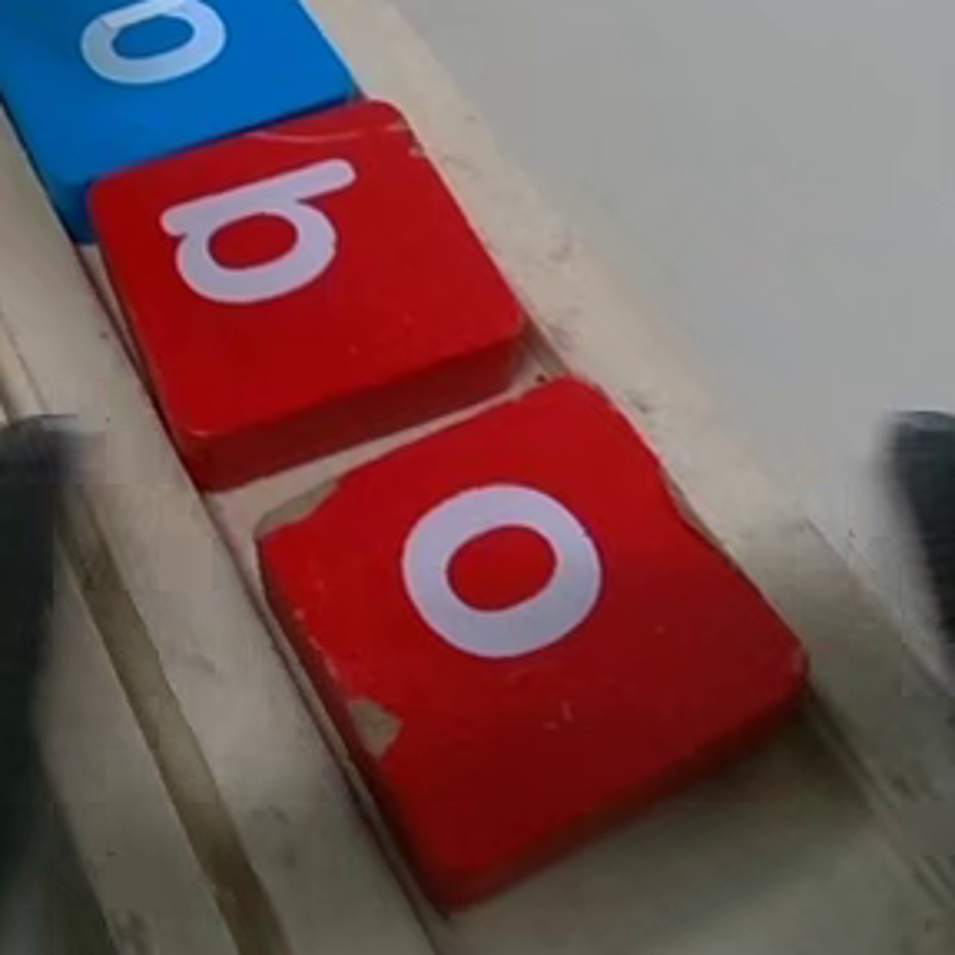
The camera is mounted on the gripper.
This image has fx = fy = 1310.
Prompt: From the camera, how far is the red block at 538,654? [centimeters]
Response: Roughly 9.0 cm from the viewpoint.

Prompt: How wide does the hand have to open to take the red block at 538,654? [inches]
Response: I'd put it at 1.2 in.

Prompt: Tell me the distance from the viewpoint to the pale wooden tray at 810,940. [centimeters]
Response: It's about 8.4 cm away.

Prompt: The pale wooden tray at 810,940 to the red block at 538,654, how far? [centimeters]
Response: roughly 2.5 cm

